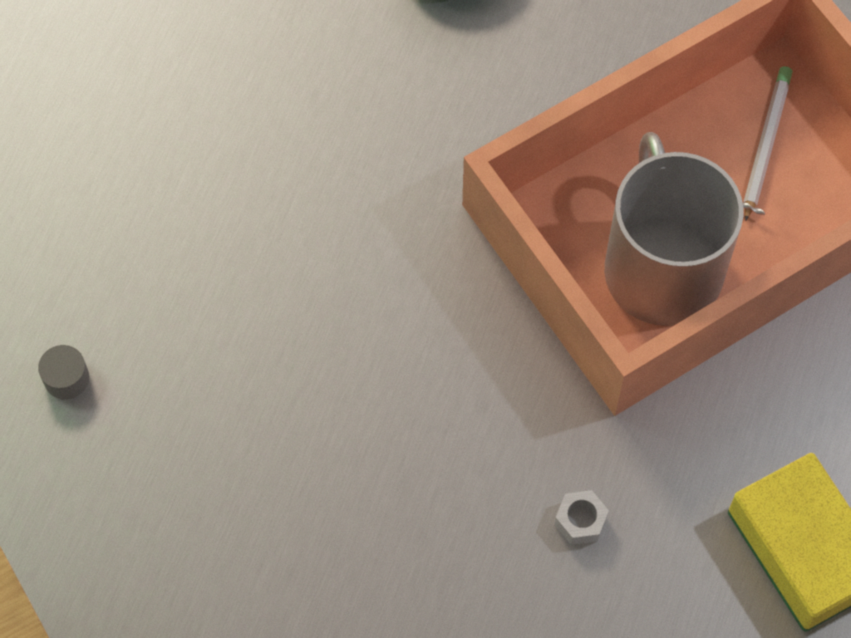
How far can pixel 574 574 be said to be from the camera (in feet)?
4.592

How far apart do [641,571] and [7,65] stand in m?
0.620

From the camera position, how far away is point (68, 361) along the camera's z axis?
1441 mm

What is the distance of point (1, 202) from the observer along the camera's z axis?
151.7cm

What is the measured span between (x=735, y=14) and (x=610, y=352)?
0.288 m

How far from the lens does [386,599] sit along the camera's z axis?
1.393 m

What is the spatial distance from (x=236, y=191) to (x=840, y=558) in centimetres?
51.6

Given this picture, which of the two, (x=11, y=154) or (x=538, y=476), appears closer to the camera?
(x=538, y=476)

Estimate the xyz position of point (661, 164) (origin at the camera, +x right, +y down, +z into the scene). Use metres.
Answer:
(0.165, -0.108, 1.422)

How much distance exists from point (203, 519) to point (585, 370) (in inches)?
11.43

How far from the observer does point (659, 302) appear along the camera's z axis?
143.7 centimetres

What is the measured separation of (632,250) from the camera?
1391mm

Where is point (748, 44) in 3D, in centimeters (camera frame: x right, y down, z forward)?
(24.5, -20.8, 154.2)

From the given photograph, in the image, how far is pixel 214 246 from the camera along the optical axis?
150.2 cm

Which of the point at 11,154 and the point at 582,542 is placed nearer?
the point at 582,542

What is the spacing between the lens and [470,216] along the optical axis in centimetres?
151.0
